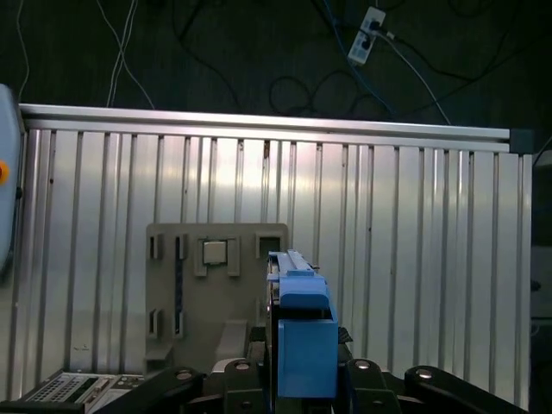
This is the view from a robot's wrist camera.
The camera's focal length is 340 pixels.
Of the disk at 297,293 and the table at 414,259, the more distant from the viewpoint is the table.
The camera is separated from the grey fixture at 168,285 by 19.5 in.
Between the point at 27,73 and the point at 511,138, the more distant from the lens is the point at 27,73.
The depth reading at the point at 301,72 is 54.2 in.
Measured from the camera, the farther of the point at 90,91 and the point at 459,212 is the point at 90,91.
